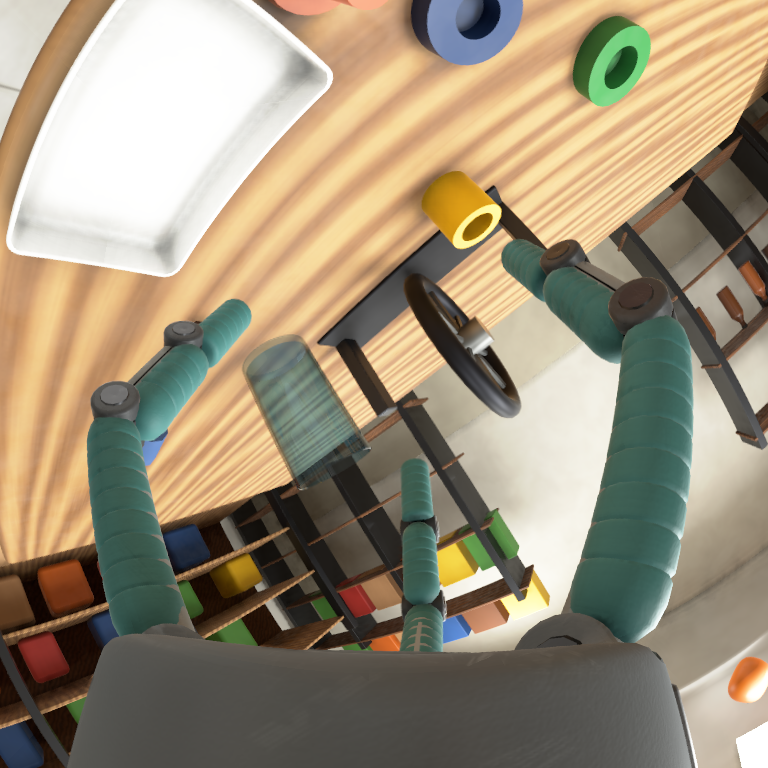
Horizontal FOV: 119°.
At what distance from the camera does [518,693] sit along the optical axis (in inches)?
0.78

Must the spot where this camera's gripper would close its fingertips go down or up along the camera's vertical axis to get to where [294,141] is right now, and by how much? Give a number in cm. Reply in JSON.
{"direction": "up", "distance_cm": 13.7}

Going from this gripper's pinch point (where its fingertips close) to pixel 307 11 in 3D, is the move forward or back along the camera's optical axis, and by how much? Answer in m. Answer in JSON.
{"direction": "back", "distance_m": 0.061}

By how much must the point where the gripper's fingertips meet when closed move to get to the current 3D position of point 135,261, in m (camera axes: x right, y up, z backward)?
(-0.146, 0.058, -0.005)

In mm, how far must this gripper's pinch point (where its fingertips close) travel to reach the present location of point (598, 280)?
101

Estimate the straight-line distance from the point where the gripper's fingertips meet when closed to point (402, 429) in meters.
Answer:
3.189

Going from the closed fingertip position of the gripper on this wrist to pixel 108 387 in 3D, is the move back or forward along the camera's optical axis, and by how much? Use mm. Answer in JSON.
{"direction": "back", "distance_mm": 85}

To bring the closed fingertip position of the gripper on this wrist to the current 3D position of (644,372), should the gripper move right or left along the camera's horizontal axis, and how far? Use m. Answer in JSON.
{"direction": "right", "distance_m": 0.044}

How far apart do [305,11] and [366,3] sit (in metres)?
0.052

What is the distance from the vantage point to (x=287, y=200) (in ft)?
0.757

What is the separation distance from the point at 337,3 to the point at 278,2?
0.030 metres

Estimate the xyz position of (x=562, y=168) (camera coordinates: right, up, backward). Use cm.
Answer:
(22.4, 27.1, -37.1)

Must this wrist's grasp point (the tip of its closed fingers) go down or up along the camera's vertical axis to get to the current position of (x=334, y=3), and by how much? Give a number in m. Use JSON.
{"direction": "up", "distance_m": 0.167}

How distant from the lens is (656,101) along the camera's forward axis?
0.979 feet

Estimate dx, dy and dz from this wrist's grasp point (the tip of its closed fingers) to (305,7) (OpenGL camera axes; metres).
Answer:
(-0.038, 0.160, 0.063)

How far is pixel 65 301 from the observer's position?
17.6 centimetres

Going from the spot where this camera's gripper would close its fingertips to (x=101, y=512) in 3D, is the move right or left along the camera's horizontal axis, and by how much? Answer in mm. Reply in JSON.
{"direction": "left", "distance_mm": 61}

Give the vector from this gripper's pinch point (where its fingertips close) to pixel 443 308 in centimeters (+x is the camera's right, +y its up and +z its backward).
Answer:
(6.8, 7.7, -26.0)

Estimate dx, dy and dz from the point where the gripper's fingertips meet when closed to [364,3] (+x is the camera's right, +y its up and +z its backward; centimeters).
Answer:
(-0.9, 12.4, 8.5)
